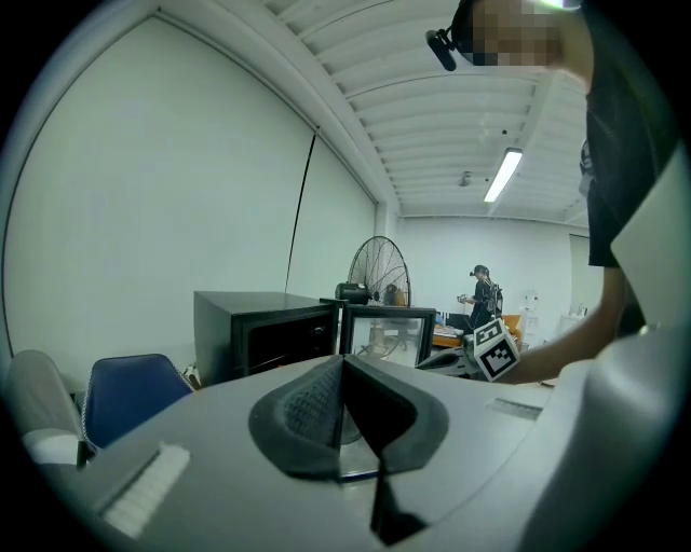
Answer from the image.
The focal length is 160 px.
**Question:** Depth comparison between the surface at (x=455, y=323) and the surface at (x=449, y=170): which is farther?
**Answer:** The surface at (x=455, y=323)

**Question:** Camera-wise, the surface at (x=215, y=263) or the surface at (x=356, y=235), which is closer?
**Answer:** The surface at (x=215, y=263)

**Question:** Which object lies further away from the lens, the surface at (x=319, y=148) or the surface at (x=194, y=308)?
**Answer:** The surface at (x=319, y=148)

**Question:** Between the surface at (x=449, y=170) and the surface at (x=215, y=263), what's the distance, in feet?
**Answer:** 10.2 ft

**Question:** From this vantage point, how far off is the surface at (x=393, y=177), in feet?
**Answer:** 8.3 ft

**Question:** how far the surface at (x=319, y=148) from the surface at (x=194, y=308)
(Unit: feet)
**Answer:** 5.6 ft

**Question:** How far are the surface at (x=356, y=235) and the surface at (x=455, y=323) from each other, in feet?
**Answer:** 8.6 ft

